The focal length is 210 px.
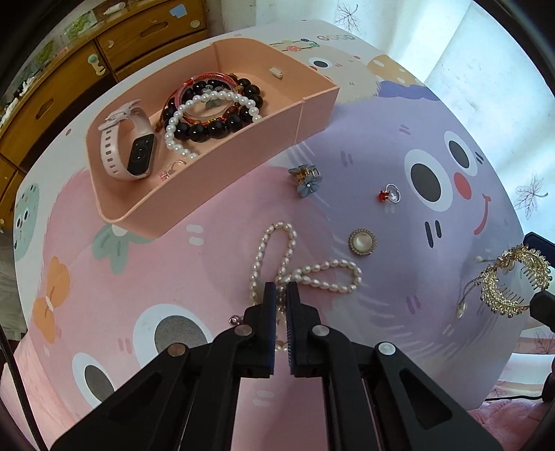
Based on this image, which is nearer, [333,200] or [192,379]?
[192,379]

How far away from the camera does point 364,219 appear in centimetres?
15.0

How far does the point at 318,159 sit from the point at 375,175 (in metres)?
0.050

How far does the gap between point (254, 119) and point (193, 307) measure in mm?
144

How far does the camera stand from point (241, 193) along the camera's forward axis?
0.150 metres

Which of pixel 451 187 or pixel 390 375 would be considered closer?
pixel 390 375

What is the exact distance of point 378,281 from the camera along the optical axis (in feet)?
0.455

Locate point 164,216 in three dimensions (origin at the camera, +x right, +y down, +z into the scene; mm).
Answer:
(-72, -12, 124)

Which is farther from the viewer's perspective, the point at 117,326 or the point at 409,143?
the point at 409,143

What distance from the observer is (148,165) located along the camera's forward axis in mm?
144

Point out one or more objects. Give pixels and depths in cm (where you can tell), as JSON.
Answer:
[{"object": "pale pink smartwatch", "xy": [132, 153], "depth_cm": 14.3}, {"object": "blue flower clip", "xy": [307, 180], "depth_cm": 14.1}, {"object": "red-stone ring", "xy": [390, 196]}, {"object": "round pearl brooch", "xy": [363, 242], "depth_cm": 14.3}, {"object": "pink tray", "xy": [312, 115], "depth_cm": 13.7}, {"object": "red bangle", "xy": [208, 78]}]

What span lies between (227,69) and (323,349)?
25.3 centimetres

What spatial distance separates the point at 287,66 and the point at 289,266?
164 millimetres

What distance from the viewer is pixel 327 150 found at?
163 mm

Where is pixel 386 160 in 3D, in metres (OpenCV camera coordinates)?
(0.098, -0.067, 0.165)

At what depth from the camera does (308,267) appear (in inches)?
5.44

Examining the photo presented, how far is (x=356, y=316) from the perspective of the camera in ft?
0.434

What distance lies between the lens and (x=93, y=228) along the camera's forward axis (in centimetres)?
13.8
